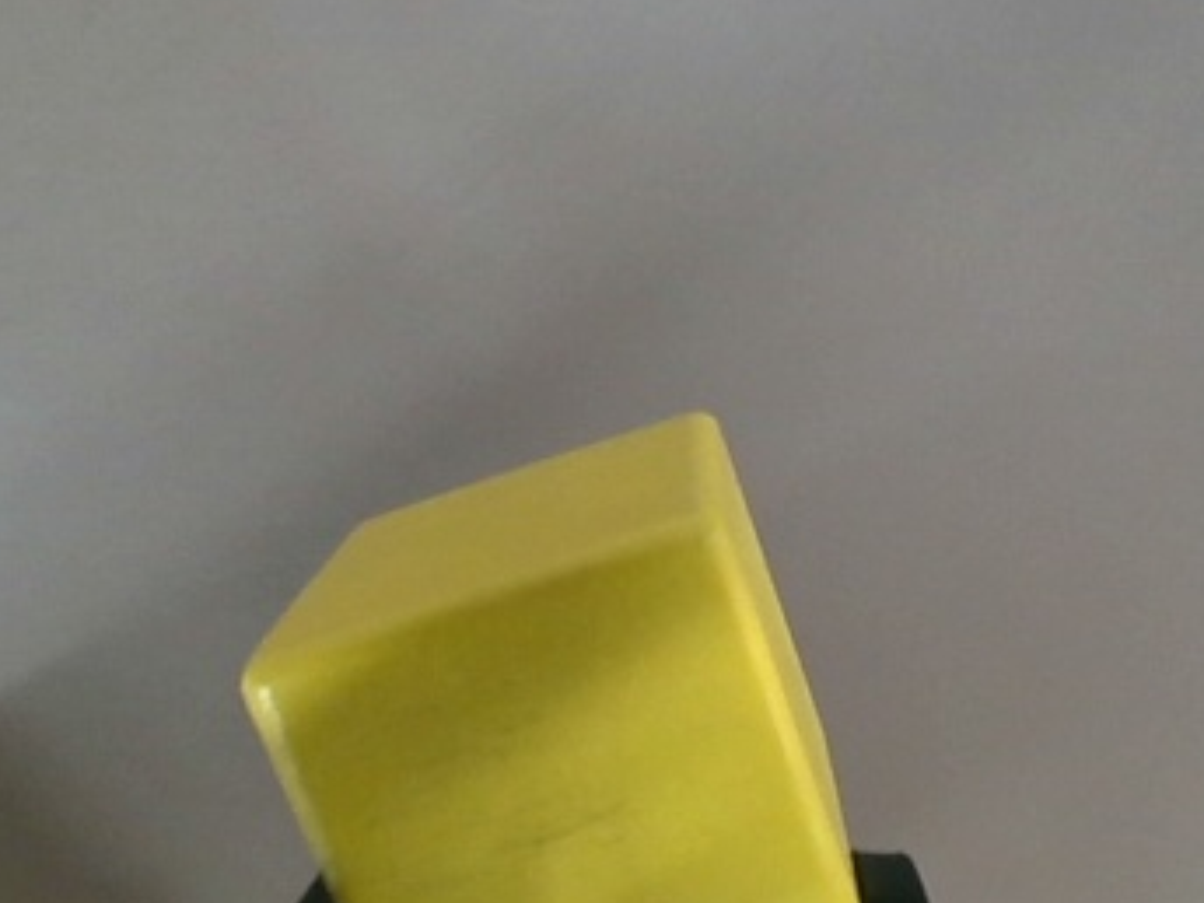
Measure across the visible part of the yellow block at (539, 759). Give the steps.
True span: about 5.2 cm
Edge pixels: (311, 836), (799, 673)
Span in the image = sqrt((799 - 311)^2 + (836 - 673)^2) = 515 px
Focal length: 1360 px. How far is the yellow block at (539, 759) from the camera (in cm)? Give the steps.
Depth = focal length * true span / span in the image = 1360 * 5.2 / 515 = 13.7 cm
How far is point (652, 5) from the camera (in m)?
0.474
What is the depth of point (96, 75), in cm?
47.7
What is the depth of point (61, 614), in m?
0.534
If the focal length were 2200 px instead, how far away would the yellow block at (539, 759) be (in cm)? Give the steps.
Depth = focal length * true span / span in the image = 2200 * 5.2 / 515 = 22.2 cm
